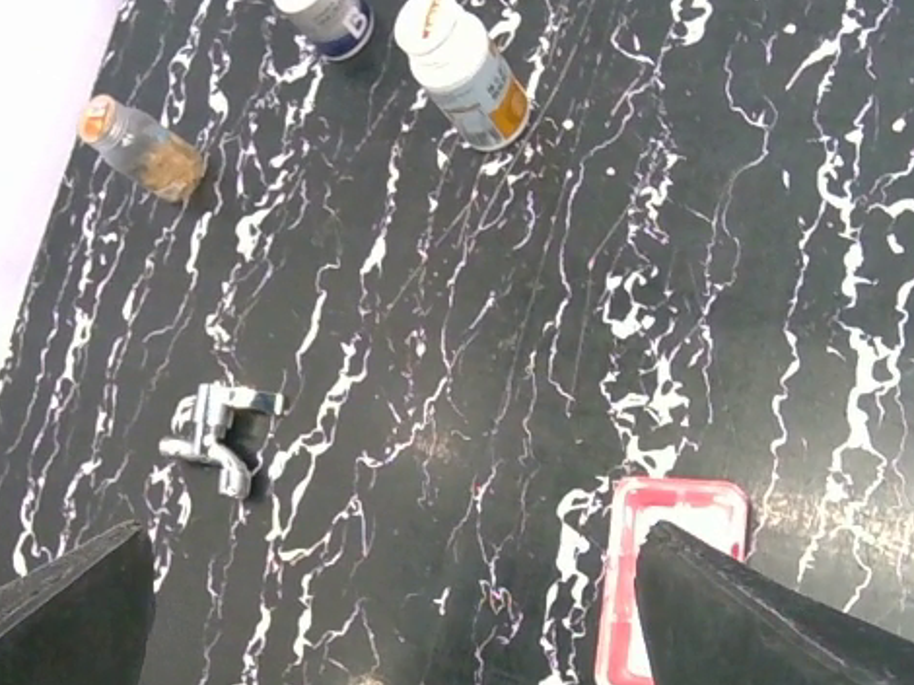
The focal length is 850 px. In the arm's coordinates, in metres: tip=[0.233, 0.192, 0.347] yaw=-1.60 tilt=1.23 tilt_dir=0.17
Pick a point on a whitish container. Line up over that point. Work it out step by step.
Whitish container: pixel (461, 71)
Going straight down, the gripper lands at: (725, 635)
Offset right in the picture ~ -0.094 m
Offset up in the picture ~ 0.323 m
Picture right, in the arm's axes = (cos(yaw), sin(yaw)) = (cos(-1.60), sin(-1.60)) = (-0.029, -1.000)
Picture up, in the arm's axes = (-sin(yaw), cos(yaw)) = (1.000, -0.029)
Move = offset right * picture right + offset up * picture up = -0.094 * (-0.029, -1.000) + 0.323 * (1.000, -0.029) = (0.326, 0.085) m
Target = tip + move = (0.233, 0.192) + (0.326, 0.085) = (0.559, 0.277) m
Distance to move = sqrt(0.326**2 + 0.085**2) = 0.337 m
Already lined up (within 0.02 m)? 0.337 >= 0.02, so no
